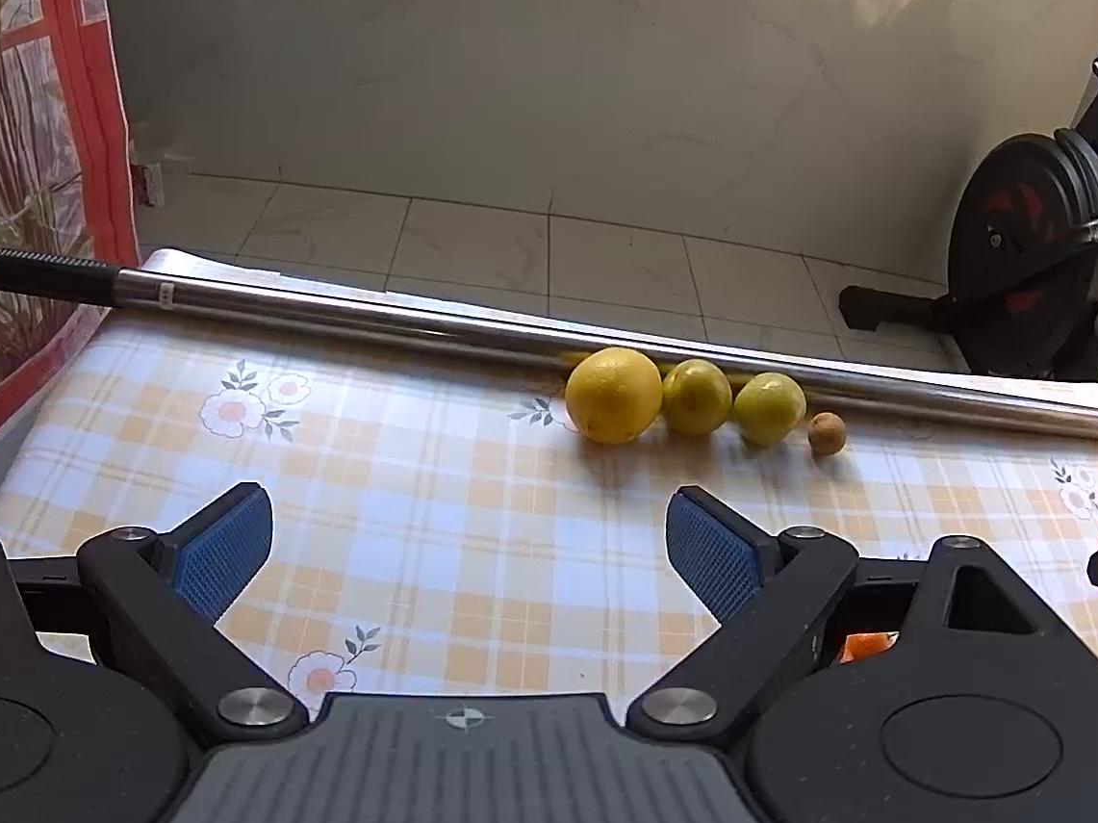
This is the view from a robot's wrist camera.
Of the two, the lemon at pixel 616,388 and the exercise bike, which is closest to the camera? Tell me briefly. The closer one is the lemon.
Give your best guess for how wide the lemon at pixel 616,388 is. (Unit: centimetres) Tell me briefly. I'd put it at 5.7 cm.
Could you work out the distance between the lemon at pixel 616,388 and the exercise bike at pixel 1044,267 in centimetres? Tell me briefly. About 110.3 cm, straight-line.
